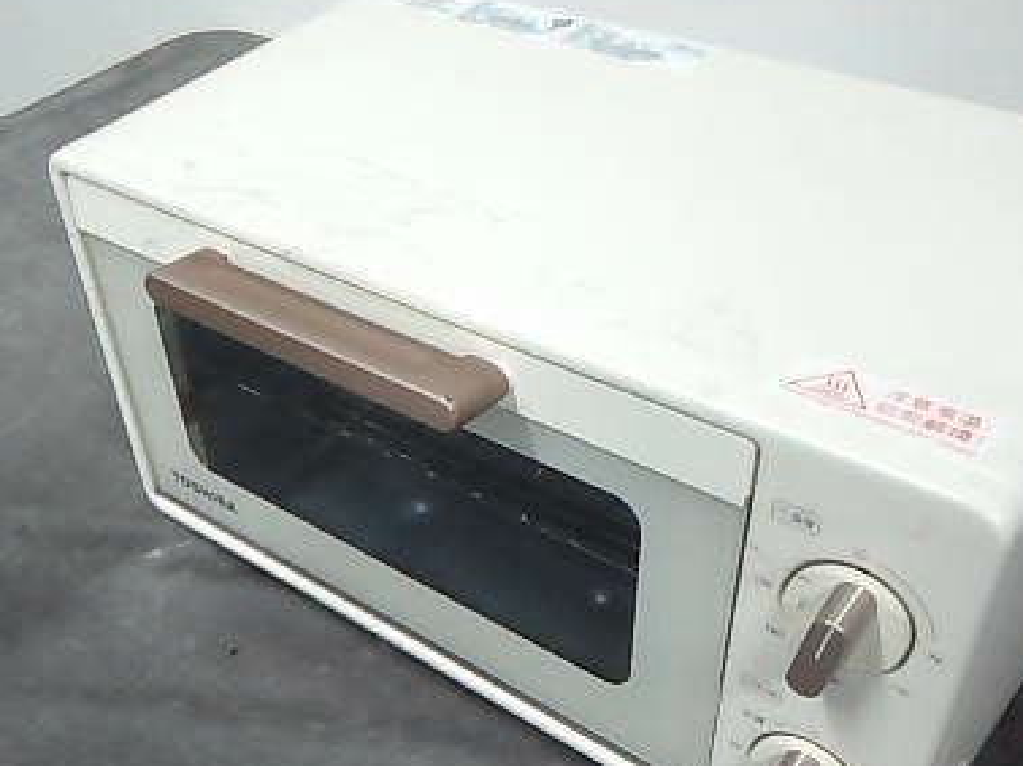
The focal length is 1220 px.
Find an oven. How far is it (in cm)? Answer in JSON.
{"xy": [640, 380], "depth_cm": 33.2}
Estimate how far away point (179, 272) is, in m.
0.419
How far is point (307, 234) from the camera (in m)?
0.400
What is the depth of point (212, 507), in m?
0.558
